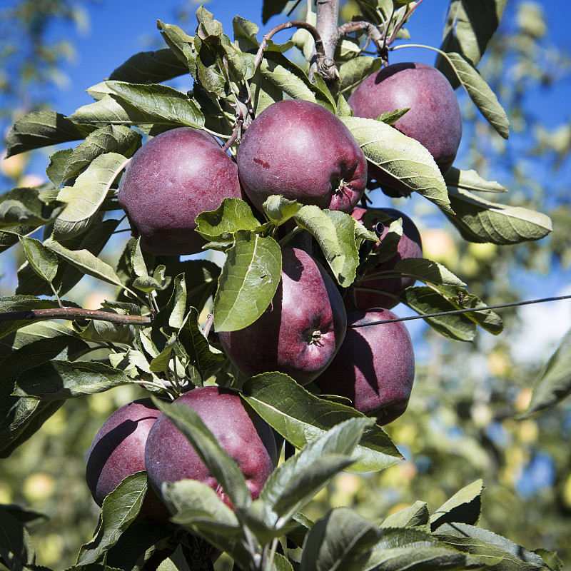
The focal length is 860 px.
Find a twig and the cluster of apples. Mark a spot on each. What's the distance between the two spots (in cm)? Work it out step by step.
Twig: pixel (320, 47), depth ~ 59.1 cm
Cluster of apples: pixel (305, 285), depth ~ 49.9 cm
Offset across the image ~ 16.4 cm
Depth offset = 59.1 - 49.9 = 9.2 cm
Straight-line distance = sqrt(offset across the image**2 + depth offset**2) = sqrt(16.4**2 + 9.2**2) = 18.8 cm
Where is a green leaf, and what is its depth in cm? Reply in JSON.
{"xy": [314, 420], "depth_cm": 46.7}
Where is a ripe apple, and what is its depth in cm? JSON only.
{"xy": [292, 325], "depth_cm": 49.1}
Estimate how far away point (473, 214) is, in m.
0.66
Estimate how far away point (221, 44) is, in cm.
53.0
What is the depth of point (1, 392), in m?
0.53
